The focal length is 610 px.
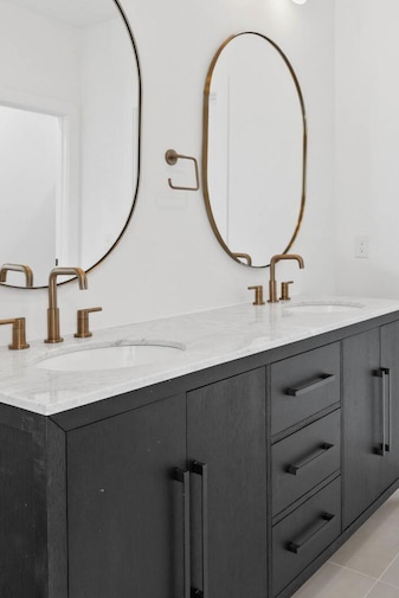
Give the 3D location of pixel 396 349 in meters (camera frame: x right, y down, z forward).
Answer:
(0.79, 0.20, 2.46)

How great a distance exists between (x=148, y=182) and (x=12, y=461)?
108cm

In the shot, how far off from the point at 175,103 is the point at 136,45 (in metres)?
0.25

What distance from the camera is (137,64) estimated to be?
6.32ft

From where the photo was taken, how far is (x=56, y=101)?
1.72 m

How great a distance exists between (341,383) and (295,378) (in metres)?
0.32

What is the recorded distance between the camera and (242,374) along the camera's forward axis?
62.5 inches

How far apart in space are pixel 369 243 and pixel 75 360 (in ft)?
6.07

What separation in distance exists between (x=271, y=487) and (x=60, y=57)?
1.33 meters

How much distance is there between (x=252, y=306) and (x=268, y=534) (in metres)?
0.95

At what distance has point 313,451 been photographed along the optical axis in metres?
1.93

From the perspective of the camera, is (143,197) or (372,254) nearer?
(143,197)

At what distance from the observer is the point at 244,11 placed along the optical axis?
2.39m

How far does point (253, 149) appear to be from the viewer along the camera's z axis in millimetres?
2504

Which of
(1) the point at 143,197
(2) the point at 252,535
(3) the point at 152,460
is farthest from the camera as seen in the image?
(1) the point at 143,197

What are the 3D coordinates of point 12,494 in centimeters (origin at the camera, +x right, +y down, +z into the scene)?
(-34, 35, 120)

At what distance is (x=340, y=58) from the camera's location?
305 centimetres

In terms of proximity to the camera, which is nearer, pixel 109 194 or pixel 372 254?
pixel 109 194

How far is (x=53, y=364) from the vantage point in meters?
1.62

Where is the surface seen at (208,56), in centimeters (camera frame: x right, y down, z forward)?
(4, -92, 224)

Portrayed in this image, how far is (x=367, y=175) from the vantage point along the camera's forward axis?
9.89ft

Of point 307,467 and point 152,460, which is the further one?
point 307,467

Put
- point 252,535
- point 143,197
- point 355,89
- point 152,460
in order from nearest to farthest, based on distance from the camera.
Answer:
point 152,460
point 252,535
point 143,197
point 355,89
